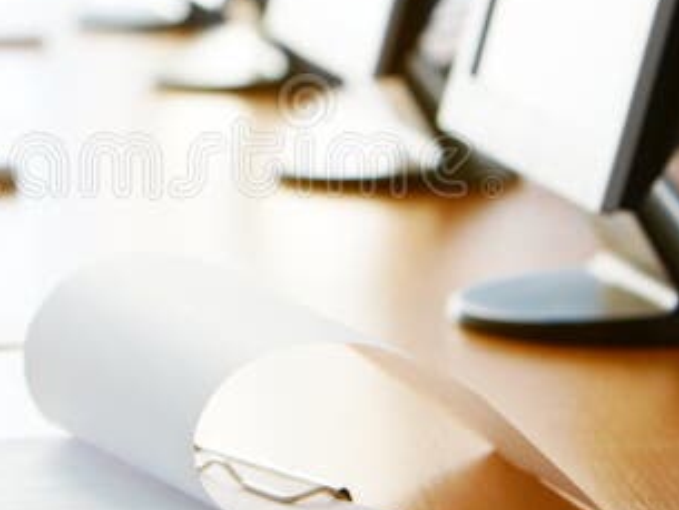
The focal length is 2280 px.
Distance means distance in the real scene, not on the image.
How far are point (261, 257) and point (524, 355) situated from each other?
12.3 inches

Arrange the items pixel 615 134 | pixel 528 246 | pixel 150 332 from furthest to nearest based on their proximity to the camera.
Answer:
1. pixel 528 246
2. pixel 615 134
3. pixel 150 332

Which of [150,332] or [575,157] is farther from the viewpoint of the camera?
[575,157]

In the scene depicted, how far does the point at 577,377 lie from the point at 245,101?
1042 mm

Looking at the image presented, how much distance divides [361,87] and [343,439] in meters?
1.15

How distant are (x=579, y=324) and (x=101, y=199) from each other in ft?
1.84

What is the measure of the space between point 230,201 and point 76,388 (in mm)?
756

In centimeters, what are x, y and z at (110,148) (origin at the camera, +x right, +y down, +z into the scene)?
(-21, -10, 207)

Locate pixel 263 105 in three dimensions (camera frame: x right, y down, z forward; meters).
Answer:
(-0.08, -0.15, 2.35)

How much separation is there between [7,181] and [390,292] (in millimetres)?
468

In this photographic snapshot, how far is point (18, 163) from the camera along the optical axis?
79.0 inches

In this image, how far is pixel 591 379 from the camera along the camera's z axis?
4.55 ft

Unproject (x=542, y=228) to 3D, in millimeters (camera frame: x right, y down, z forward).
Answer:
(161, -22, 1839)

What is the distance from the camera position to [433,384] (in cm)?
115

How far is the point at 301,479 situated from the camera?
113 centimetres

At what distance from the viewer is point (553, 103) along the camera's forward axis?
4.89ft

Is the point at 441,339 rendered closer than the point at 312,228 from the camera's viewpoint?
Yes

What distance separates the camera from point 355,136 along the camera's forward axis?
212 centimetres

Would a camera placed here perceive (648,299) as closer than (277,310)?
No

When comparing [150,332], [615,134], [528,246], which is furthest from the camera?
[528,246]

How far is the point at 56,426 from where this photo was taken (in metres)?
1.21

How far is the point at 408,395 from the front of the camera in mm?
1328

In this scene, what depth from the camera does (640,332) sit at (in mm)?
1464
